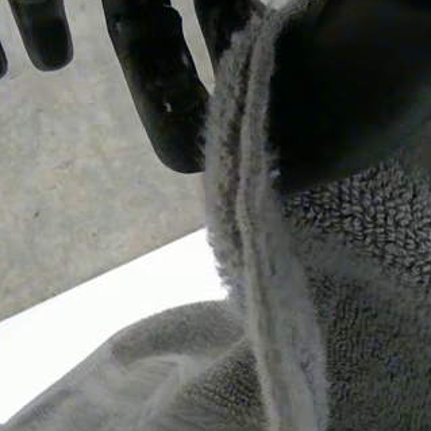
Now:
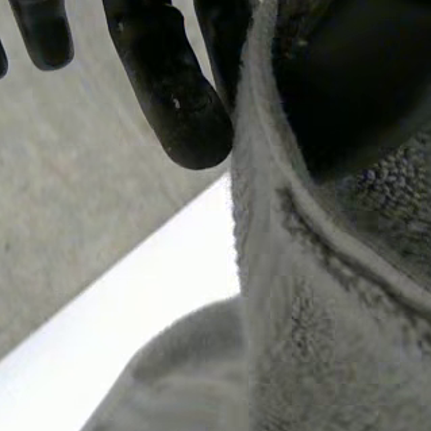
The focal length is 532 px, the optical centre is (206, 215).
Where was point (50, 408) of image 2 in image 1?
[31, 373]
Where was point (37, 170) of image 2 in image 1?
[83, 150]
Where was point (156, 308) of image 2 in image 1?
[158, 305]
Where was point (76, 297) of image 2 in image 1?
[88, 281]
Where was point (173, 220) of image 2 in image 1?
[201, 231]
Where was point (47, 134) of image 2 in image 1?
[102, 118]
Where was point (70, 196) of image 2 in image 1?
[108, 182]
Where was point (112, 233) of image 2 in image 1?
[139, 228]
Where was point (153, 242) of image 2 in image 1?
[175, 247]
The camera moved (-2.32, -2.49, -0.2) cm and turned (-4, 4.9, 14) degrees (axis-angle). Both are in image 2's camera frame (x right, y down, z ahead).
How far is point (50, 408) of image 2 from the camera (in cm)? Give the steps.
Same point in image 1: (31, 373)
Lens distortion: small
With the camera's turn undone = (31, 373) rotated by (4, -4.9, -14) degrees = (24, 381)
Disparity in y = 381 - 408 = -27 px
Pixels from centre = 381 - 215 = 166 px
Depth = (focal length * move down - pixels from centre * move ahead) / disparity = (532 * (-2.49) - 166 * (-0.2)) / (-27) = (-1324.68 - (-33.2)) / (-27) = -1291.48 / (-27) = 47.8 cm
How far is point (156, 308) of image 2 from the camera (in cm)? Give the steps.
Same point in image 1: (158, 305)
Lens distortion: small
With the camera's turn undone = (158, 305) rotated by (4, -4.9, -14) degrees = (132, 283)
Disparity in y = 283 - 308 = -25 px
Pixels from centre = 283 - 215 = 68 px
Depth = (focal length * move down - pixels from centre * move ahead) / disparity = (532 * (-2.49) - 68 * (-0.2)) / (-25) = (-1324.68 - (-13.6)) / (-25) = -1311.08 / (-25) = 52.4 cm
